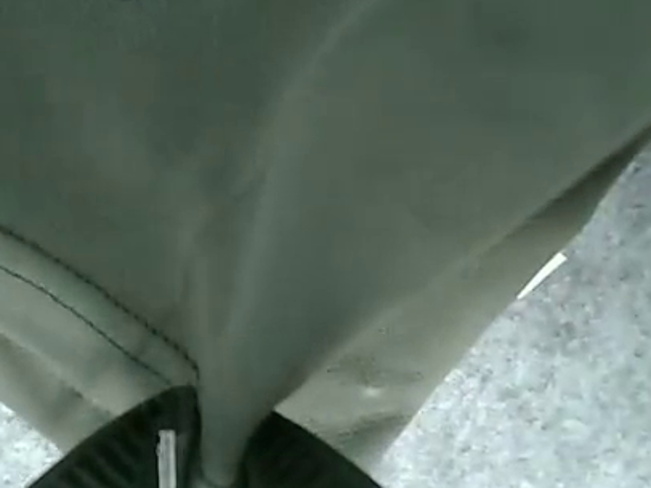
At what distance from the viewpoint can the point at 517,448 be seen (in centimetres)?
18.9

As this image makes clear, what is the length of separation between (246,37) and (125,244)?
1.73 inches

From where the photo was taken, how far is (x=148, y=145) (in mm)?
130

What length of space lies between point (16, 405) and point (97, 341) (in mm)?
24

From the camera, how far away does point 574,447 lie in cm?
19.3

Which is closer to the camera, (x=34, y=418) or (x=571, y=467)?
(x=34, y=418)

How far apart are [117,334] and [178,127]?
0.042 metres

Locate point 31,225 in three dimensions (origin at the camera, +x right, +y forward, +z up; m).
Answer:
(-0.054, 0.128, 0.004)

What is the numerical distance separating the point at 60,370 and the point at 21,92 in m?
0.053

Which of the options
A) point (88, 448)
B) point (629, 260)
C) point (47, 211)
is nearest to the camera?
point (88, 448)

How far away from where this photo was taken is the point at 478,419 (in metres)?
0.183

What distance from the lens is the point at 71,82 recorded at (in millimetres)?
122

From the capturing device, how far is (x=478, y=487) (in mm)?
191

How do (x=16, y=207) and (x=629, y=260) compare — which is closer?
(x=16, y=207)

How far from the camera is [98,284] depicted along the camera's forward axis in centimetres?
13.6

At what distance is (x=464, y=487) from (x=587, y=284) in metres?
0.061

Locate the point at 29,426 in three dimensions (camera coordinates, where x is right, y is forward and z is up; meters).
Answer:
(-0.065, 0.153, -0.040)

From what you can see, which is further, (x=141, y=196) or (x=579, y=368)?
(x=579, y=368)

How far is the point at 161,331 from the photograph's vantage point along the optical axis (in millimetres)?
139

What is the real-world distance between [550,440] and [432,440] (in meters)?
0.032

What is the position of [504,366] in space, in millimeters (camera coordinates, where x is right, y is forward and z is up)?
(43, 178, -30)

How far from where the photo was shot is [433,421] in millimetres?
180

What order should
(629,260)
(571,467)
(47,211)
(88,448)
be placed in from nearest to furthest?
(88,448) < (47,211) < (629,260) < (571,467)
